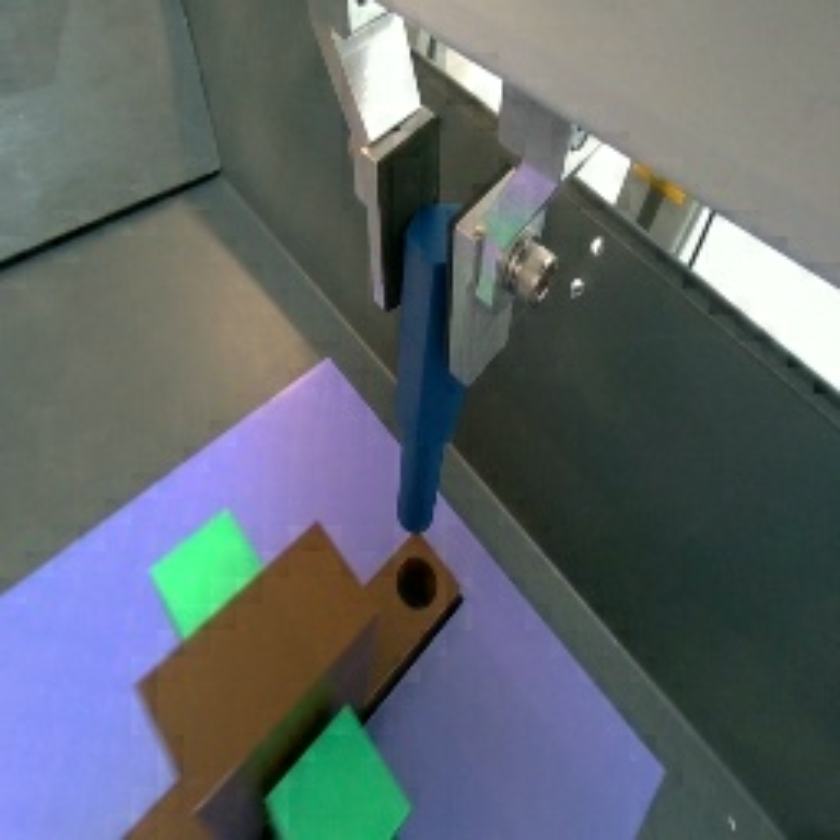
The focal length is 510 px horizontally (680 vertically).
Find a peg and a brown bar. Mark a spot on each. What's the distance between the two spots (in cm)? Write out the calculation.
Peg: pixel (424, 362), depth ≈ 14.7 cm
Brown bar: pixel (283, 674), depth ≈ 13.9 cm
Offset across the image ≈ 7.5 cm
Depth offset = 14.7 - 13.9 = 0.8 cm
Total distance = √(offset across the image² + depth offset²) = √(7.5² + 0.8²) = 7.5 cm
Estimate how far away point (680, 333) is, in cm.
24.5
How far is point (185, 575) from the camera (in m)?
0.172
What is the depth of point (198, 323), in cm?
37.1
